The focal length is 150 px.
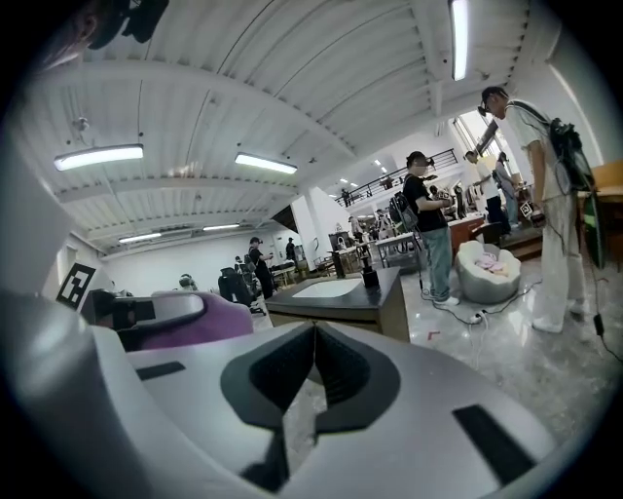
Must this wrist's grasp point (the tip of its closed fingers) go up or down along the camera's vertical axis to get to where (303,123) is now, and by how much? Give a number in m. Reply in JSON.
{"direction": "up", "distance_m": 1.905}

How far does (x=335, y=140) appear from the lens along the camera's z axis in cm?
229.4

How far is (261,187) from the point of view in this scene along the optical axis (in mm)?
3293

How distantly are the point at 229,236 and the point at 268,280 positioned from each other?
274.7 cm

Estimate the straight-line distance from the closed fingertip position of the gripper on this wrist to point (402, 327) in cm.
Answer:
86.1

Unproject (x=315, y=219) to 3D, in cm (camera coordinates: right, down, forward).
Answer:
(2.2, -82.5, 391.6)

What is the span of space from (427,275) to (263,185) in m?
4.011

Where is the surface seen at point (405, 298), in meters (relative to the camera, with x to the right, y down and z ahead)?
(1.271, 0.681, 1.830)

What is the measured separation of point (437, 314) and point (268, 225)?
5734 mm

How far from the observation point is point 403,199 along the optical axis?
4.291 ft

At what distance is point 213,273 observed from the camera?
442.6cm

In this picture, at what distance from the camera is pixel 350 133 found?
234.1cm

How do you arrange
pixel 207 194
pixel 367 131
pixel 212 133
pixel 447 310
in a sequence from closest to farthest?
pixel 447 310
pixel 212 133
pixel 367 131
pixel 207 194

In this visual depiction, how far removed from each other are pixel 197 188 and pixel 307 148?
2.275m

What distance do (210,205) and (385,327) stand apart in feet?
14.657

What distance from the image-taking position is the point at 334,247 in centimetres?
405.1

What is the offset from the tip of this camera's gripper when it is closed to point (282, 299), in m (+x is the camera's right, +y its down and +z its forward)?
(-0.199, 0.262, 0.795)

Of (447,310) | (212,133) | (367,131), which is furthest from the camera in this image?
(367,131)

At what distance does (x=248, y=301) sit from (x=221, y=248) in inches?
122.98

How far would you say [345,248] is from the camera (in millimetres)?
3650

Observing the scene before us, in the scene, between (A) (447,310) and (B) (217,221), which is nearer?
(A) (447,310)

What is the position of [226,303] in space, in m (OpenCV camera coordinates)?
(-0.107, 0.064, 0.157)

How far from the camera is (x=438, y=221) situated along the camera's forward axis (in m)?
1.151

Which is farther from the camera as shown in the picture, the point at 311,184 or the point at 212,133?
the point at 311,184

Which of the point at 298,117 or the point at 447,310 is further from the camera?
the point at 298,117

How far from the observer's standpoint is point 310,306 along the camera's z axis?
0.675 metres

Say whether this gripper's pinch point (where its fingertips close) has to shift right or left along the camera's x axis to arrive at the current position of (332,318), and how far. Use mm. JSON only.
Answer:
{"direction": "right", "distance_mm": 84}
